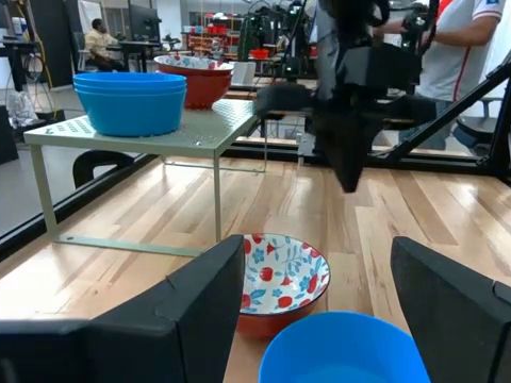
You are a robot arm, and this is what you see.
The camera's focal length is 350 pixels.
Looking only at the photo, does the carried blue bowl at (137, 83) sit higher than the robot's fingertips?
yes
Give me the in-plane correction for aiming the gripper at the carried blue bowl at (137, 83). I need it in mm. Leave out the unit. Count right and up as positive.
[-170, 43]
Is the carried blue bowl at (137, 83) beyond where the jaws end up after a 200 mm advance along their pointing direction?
yes
